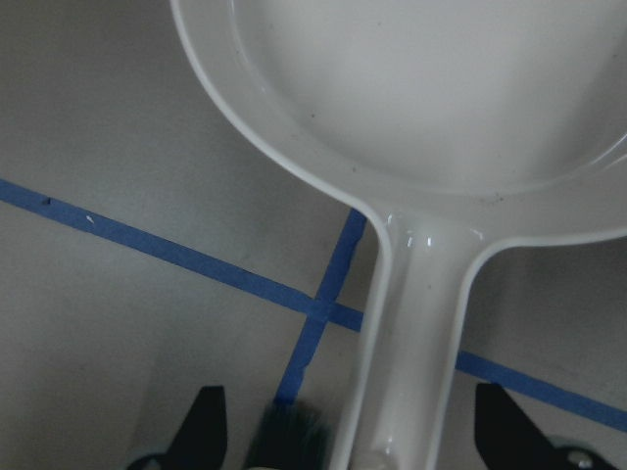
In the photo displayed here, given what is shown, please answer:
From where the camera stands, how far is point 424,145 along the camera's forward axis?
202mm

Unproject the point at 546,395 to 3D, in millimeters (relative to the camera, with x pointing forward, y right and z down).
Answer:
(218, 111, 76)

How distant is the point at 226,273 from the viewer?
0.702ft

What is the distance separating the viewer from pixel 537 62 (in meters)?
0.20

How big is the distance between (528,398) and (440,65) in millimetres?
161

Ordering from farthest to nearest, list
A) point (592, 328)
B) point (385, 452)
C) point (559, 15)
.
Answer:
point (592, 328), point (559, 15), point (385, 452)

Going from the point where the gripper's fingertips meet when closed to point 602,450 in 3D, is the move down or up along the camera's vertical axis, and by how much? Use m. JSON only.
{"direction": "down", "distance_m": 0.047}

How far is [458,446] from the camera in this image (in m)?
0.22

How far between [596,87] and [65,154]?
0.24m

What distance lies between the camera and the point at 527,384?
0.714 ft

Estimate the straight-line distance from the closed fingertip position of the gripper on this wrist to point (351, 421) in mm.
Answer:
19

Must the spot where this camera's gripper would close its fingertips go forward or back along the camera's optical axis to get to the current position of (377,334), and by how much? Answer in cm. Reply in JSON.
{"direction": "back", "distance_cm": 2.1}

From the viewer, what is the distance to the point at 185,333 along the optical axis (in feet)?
0.72

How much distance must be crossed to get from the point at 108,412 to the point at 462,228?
0.633 ft

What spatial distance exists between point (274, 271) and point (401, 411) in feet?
0.31

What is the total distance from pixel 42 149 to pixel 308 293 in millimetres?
139

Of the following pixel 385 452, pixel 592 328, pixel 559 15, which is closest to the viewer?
pixel 385 452

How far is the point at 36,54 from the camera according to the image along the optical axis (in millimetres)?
203

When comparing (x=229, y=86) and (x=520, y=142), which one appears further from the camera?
(x=520, y=142)

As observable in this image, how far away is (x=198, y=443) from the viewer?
0.377ft

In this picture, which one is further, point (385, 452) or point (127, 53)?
point (127, 53)

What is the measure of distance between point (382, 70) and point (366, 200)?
0.268ft

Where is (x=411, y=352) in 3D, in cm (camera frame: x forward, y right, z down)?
(14.0, 3.0, 3.6)

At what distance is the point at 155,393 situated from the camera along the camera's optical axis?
0.22 m

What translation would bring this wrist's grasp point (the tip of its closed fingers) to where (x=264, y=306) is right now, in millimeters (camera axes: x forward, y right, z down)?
(55, -36, -24)

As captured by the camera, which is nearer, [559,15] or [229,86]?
[229,86]

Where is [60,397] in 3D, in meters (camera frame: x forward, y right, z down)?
(0.225, -0.126, 0.080)
